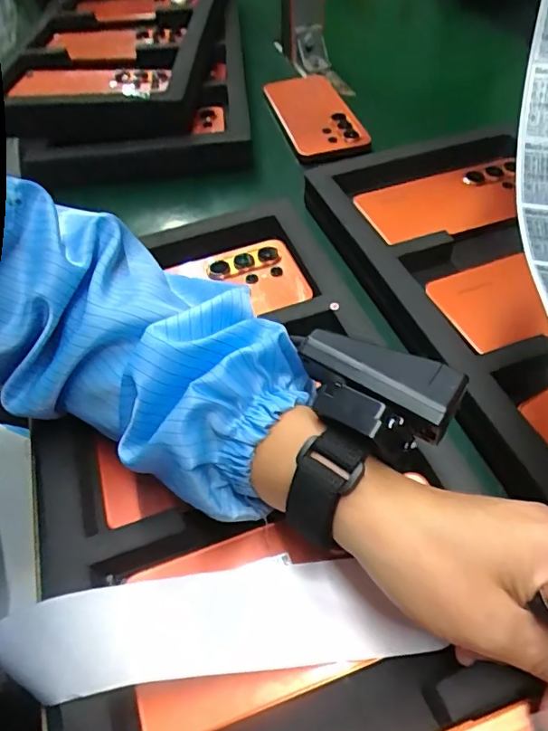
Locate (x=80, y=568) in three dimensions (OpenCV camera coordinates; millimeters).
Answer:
(-96, 101, 258)

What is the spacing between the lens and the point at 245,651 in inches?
9.02

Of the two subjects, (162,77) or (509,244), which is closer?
(509,244)

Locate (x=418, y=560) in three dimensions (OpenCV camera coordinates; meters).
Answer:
(0.053, 0.072, 0.191)

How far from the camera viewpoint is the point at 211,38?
2.056ft

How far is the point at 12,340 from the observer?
0.249 metres

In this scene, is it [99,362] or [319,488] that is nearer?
[319,488]

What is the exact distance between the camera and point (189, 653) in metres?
0.225

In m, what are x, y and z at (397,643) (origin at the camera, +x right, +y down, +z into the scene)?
(0.057, 0.128, 0.238)

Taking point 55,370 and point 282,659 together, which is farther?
point 55,370

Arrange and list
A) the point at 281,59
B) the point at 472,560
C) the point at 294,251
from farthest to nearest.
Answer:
the point at 281,59 → the point at 294,251 → the point at 472,560

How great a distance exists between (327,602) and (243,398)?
108 millimetres

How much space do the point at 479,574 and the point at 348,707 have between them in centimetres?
10.0

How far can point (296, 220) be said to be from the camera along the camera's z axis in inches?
16.05

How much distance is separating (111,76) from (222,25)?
180 millimetres

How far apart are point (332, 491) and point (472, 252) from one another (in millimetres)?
277

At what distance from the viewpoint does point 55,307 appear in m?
0.246

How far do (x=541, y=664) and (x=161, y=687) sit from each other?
156mm

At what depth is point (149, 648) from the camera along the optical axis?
0.741ft

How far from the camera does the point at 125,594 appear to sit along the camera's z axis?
0.244 meters

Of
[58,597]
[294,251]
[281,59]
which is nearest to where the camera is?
[58,597]

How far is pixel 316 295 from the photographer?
369 mm

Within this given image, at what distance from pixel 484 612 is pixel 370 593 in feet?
0.258
